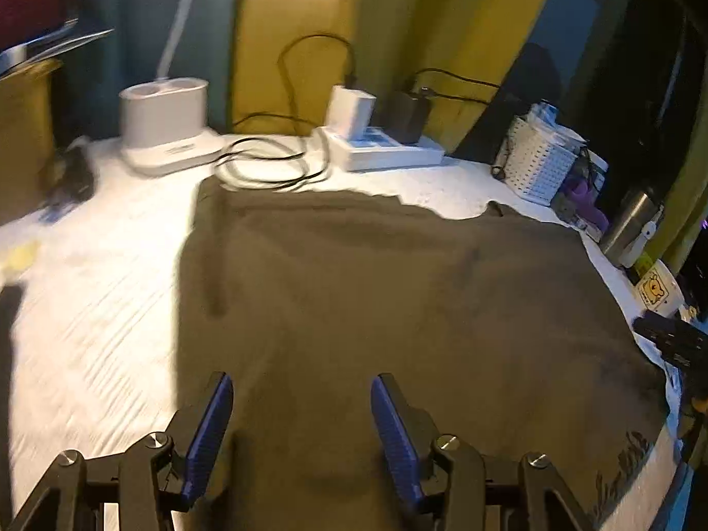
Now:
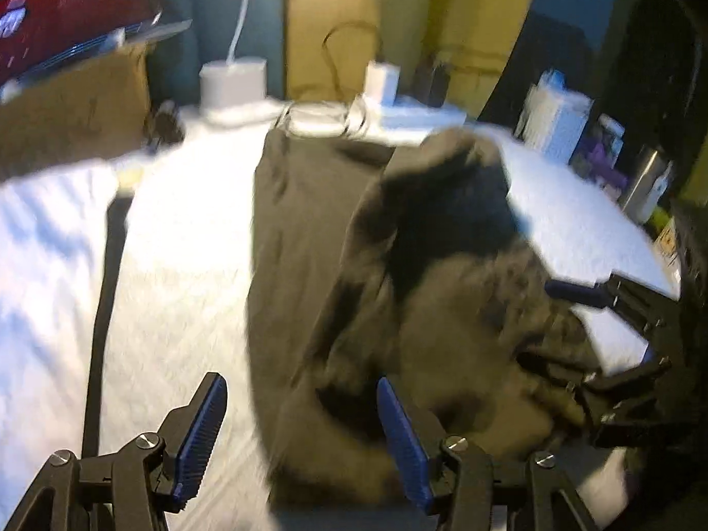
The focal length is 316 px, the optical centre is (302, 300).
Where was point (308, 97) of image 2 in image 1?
[257, 127]
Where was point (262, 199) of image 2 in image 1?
[185, 308]
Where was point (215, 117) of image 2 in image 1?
[138, 158]
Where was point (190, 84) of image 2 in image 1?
[109, 112]
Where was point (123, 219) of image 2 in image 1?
[10, 329]
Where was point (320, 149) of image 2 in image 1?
[269, 214]
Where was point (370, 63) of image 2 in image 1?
[337, 88]
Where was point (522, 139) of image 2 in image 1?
[502, 177]
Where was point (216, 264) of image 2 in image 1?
[125, 427]
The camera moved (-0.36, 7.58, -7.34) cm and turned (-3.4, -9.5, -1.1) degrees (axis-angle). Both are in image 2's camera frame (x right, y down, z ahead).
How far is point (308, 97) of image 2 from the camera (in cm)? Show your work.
In image 1: (257, 127)
Lens distortion: too large to triangulate
Depth by eye ≈ 41.6 cm
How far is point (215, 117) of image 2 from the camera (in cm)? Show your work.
In image 1: (138, 158)
Lens distortion: too large to triangulate
Depth by eye ≈ 34.4 cm
